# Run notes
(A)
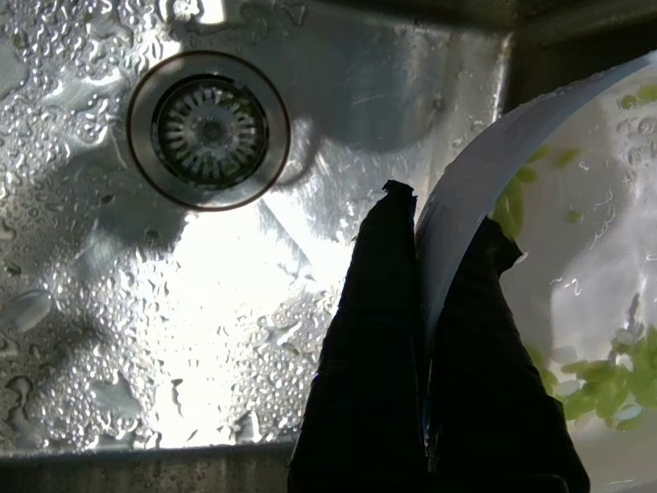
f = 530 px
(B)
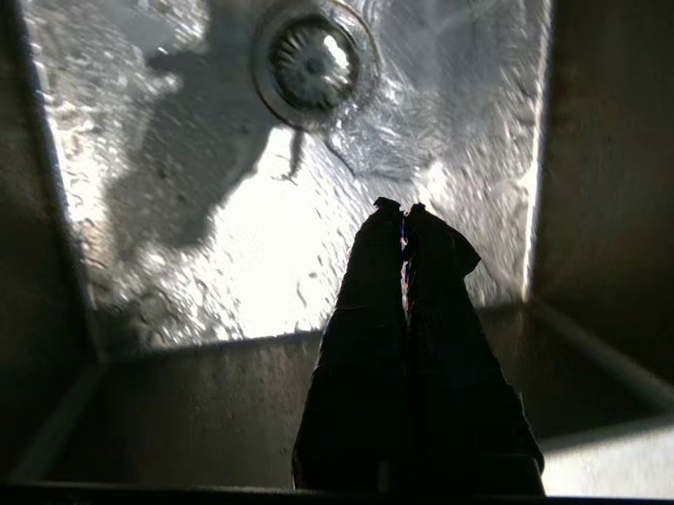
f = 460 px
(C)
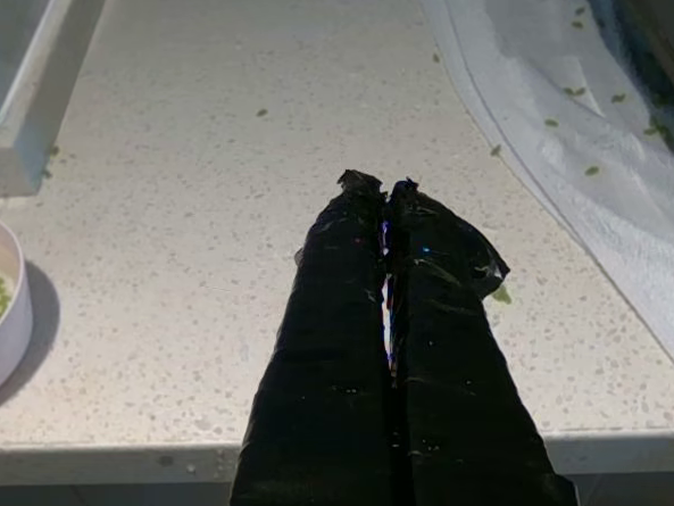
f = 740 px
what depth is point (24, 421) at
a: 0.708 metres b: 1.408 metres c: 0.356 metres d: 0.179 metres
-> c: 0.356 metres
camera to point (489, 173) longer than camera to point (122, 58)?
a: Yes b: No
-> b: No
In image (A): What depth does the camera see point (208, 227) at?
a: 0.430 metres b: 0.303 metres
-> a: 0.430 metres
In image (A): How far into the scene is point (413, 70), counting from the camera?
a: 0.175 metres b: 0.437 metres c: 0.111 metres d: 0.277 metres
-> b: 0.437 metres
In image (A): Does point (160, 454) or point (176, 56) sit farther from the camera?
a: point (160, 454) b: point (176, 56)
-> a: point (160, 454)
